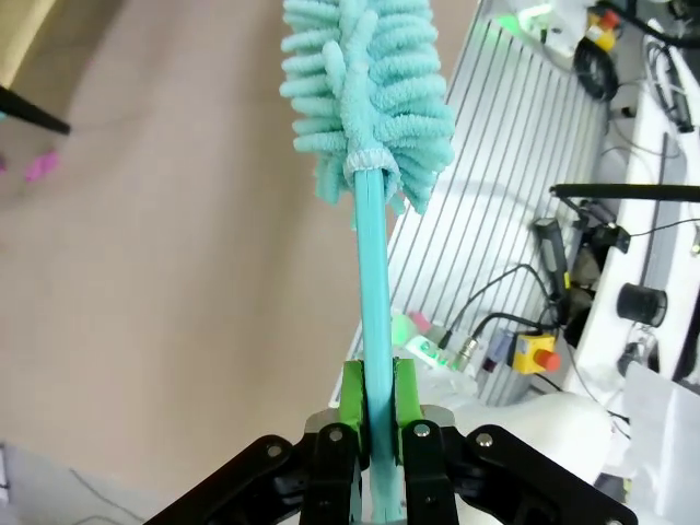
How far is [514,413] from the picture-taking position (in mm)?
385

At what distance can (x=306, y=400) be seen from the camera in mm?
473

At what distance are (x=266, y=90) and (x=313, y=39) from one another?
0.307 metres

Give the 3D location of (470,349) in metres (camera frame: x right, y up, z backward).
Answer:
(0.194, -0.133, -0.643)

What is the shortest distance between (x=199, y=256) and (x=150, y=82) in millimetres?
200

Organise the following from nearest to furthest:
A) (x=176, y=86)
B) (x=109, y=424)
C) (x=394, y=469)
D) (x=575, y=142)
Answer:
(x=394, y=469) < (x=176, y=86) < (x=109, y=424) < (x=575, y=142)

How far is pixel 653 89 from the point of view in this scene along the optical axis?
69.8 cm

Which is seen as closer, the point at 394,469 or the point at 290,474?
the point at 290,474

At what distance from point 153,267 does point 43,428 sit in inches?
10.54

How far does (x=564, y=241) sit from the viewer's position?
0.781 meters

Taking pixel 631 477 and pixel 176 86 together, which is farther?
pixel 631 477

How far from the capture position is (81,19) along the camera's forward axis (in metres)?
0.304

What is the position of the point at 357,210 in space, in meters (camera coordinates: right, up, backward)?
(0.000, 0.019, -0.126)

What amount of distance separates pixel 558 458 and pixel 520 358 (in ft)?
1.385

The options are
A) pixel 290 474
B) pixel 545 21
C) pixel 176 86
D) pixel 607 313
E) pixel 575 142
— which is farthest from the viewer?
pixel 575 142

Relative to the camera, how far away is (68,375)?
0.366 meters

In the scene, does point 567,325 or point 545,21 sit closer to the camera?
point 545,21

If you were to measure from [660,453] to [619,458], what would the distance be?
5.96 inches

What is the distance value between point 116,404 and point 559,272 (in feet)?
2.604

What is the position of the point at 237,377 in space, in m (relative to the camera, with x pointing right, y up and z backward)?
(-0.137, -0.125, -0.439)

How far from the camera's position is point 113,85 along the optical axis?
33.8cm

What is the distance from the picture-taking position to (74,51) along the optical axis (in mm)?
312

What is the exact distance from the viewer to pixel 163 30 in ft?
1.130
